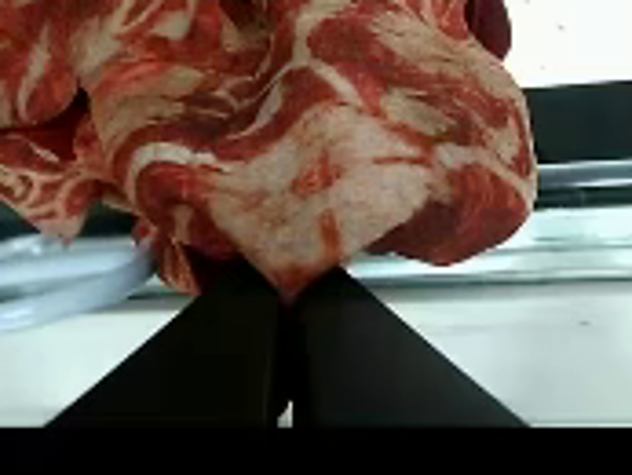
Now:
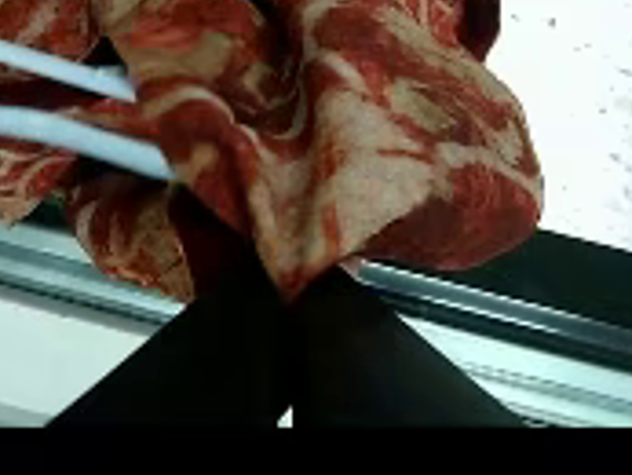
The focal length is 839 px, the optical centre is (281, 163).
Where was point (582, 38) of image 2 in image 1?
out of view
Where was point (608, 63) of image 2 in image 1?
out of view
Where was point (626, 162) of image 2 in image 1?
out of view
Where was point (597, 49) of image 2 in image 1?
out of view
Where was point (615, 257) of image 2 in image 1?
out of view
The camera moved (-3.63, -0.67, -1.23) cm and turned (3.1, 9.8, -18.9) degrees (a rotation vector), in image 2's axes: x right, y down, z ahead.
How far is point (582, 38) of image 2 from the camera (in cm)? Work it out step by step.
Match in image 1: out of view, so can't triangulate
Depth: about 42.1 cm
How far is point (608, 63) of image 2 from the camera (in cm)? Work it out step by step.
Match in image 1: out of view, so can't triangulate
Depth: about 42.3 cm
